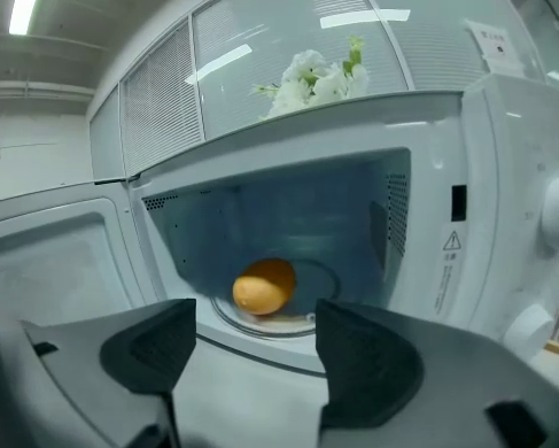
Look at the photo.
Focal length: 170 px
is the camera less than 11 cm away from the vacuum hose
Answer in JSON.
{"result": null}
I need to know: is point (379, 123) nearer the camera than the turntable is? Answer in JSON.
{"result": true}
